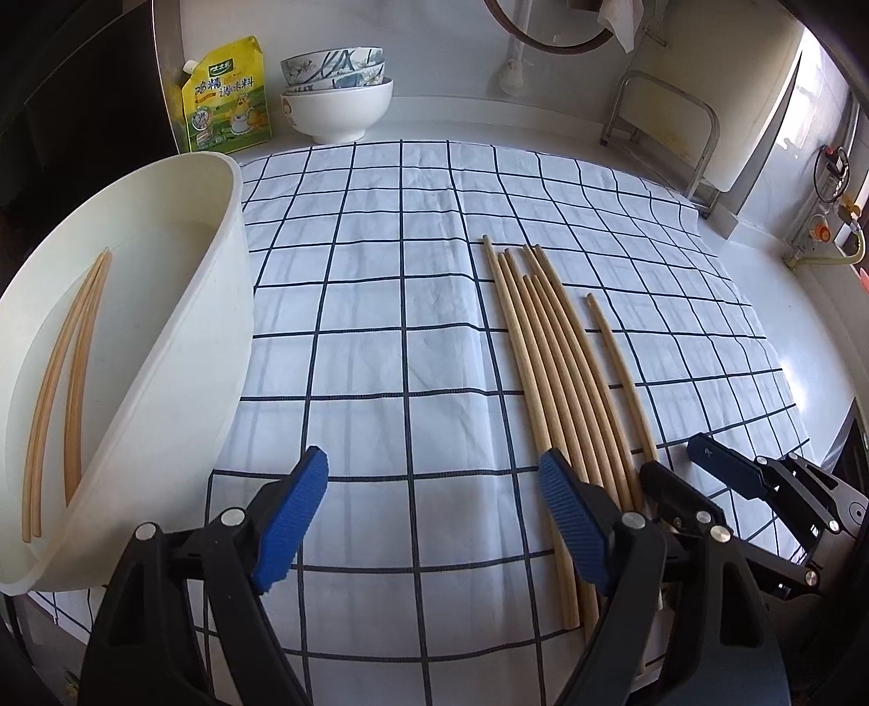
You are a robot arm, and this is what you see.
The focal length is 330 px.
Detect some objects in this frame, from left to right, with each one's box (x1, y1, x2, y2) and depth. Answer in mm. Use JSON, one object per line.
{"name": "checkered tablecloth", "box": [205, 141, 811, 706], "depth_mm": 111}
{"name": "white ceramic bowl", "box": [281, 78, 393, 144], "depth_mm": 272}
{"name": "wooden chopstick", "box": [483, 237, 580, 629], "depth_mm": 103}
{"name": "wooden chopstick", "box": [527, 245, 645, 512], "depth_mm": 152}
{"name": "wooden chopstick", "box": [587, 293, 657, 461], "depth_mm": 144}

